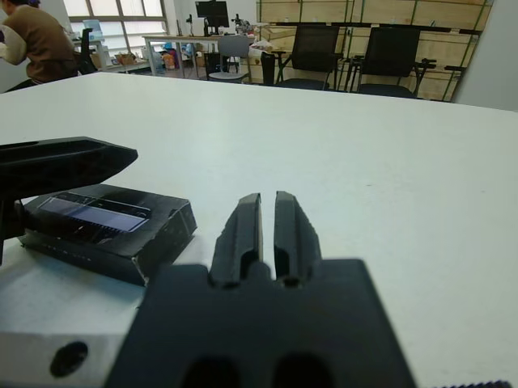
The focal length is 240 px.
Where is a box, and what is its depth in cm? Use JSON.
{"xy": [122, 251], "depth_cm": 13.0}
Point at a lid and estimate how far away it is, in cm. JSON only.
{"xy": [106, 212], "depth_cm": 15.5}
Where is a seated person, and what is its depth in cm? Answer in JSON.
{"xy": [28, 41], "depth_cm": 161.4}
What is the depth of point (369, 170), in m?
0.27
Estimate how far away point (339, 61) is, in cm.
239.1
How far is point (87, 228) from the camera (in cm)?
14.3
